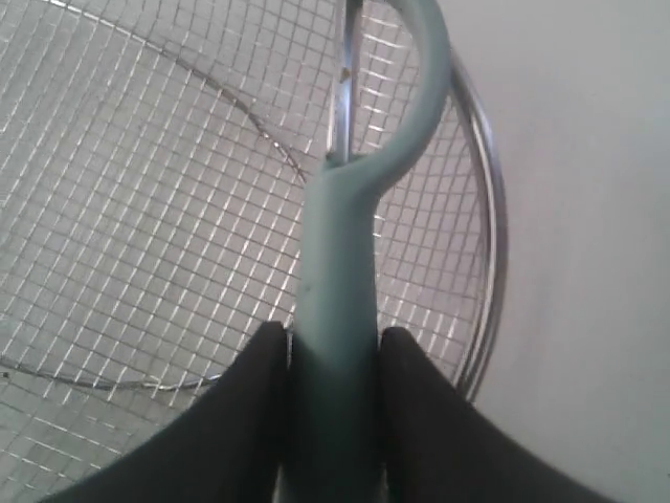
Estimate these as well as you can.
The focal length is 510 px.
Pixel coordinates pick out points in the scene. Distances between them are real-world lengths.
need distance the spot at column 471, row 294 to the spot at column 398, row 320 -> Around 2.8 centimeters.
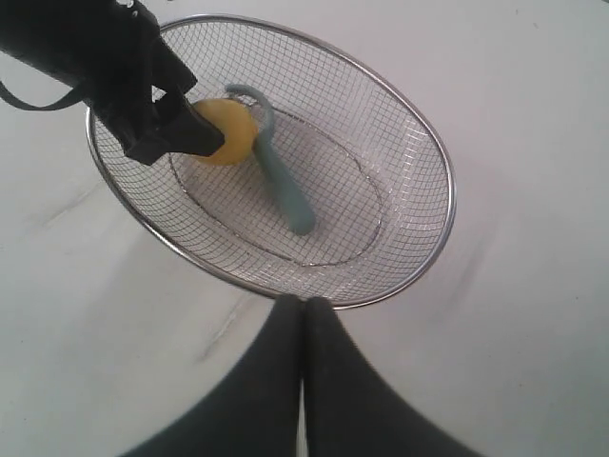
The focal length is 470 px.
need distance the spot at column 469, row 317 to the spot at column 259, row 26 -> Around 30.1 centimeters.
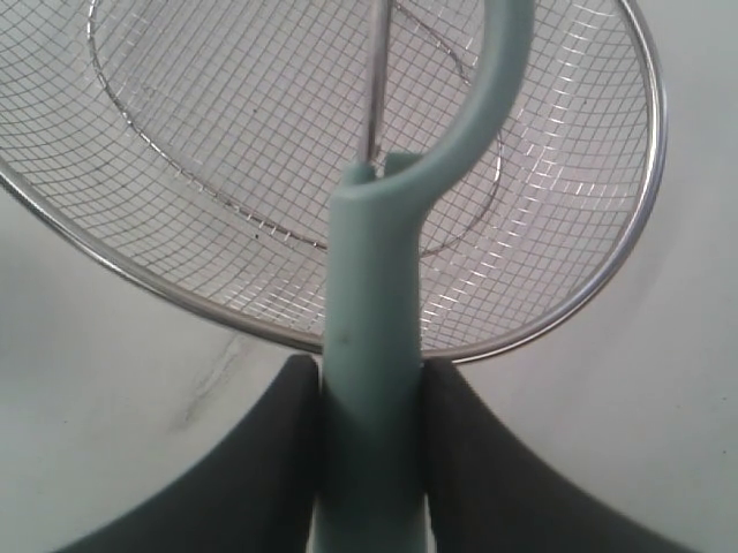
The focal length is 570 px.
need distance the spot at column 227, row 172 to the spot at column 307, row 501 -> Around 18.7 centimeters.
